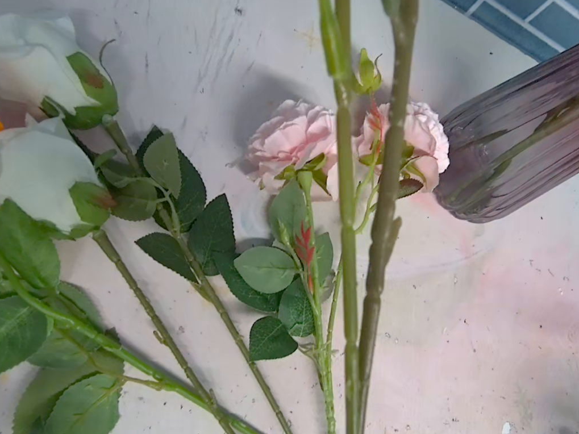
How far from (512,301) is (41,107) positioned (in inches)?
15.43

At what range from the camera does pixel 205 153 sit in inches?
11.34

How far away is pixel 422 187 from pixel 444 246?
66mm

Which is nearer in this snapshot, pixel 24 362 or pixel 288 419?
pixel 24 362

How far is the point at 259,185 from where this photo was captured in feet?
0.953

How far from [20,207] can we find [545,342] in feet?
1.418

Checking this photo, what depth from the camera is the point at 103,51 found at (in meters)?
0.285

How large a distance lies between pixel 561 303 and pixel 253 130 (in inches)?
14.13

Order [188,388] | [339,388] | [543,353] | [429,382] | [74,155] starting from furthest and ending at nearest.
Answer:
1. [543,353]
2. [429,382]
3. [339,388]
4. [188,388]
5. [74,155]

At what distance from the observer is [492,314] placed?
13.10 inches

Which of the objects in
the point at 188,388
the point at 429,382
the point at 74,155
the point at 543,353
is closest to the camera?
the point at 74,155

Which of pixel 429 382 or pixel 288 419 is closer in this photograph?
pixel 288 419

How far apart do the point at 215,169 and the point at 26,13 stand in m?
0.137

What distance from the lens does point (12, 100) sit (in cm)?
23.8

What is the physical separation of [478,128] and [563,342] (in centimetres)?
24.5

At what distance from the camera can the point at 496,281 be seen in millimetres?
344

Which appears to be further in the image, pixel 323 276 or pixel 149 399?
pixel 323 276

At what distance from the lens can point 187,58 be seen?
30.1 centimetres

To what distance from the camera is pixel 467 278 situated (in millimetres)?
333

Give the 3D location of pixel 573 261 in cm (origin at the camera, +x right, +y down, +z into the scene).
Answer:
(32.6, 4.7, 38.7)

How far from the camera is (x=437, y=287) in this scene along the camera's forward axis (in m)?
0.321

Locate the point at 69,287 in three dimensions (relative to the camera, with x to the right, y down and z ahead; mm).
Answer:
(-124, 40, 242)

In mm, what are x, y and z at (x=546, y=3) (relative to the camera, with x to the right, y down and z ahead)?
(292, -227, 412)
